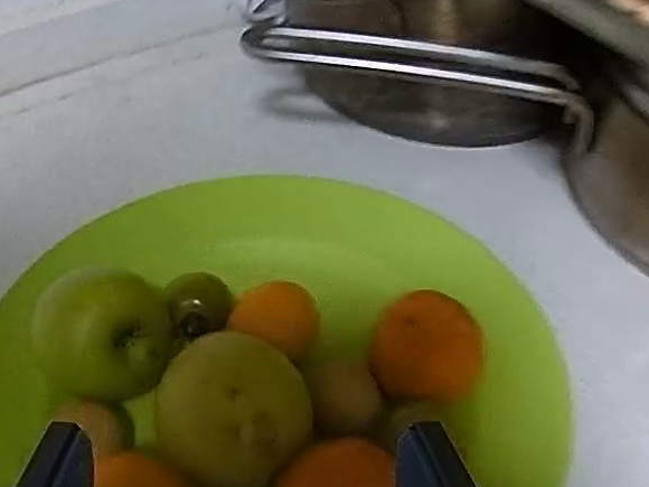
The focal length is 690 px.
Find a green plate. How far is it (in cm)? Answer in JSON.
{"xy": [515, 466], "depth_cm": 20.7}
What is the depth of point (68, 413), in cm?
22.0
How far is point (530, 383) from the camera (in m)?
0.229
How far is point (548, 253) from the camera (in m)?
0.302
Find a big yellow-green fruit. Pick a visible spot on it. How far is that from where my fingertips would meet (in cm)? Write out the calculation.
Where the fingertips would meet: at (249, 439), depth: about 12.9 cm
Big yellow-green fruit: at (234, 412), depth: about 19.4 cm
Ahead = object depth - fingertip depth = 19.4 - 12.9 = 6.5 cm
Right of the fingertips: about -0.4 cm
Down from the fingertips: about 1.0 cm
Total distance = sqrt(ahead^2 + right^2 + down^2) = sqrt(6.5^2 + (-0.4)^2 + 1.0^2) = 6.6 cm
